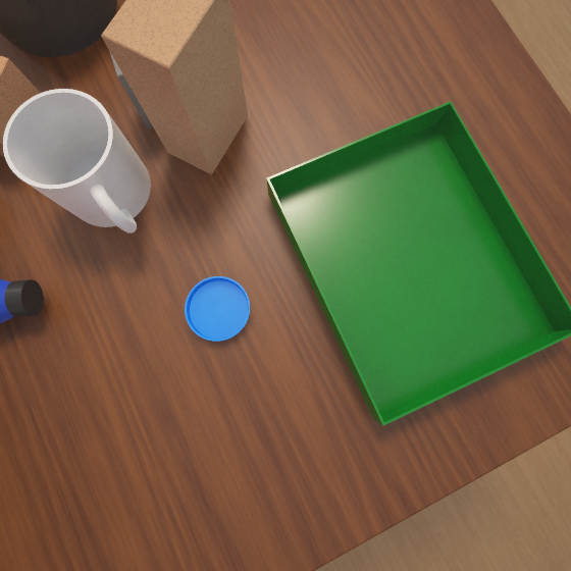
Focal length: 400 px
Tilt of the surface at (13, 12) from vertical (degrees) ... 2
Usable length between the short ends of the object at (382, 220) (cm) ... 21.5
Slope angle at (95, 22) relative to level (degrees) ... 84
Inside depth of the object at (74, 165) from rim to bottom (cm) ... 7.8
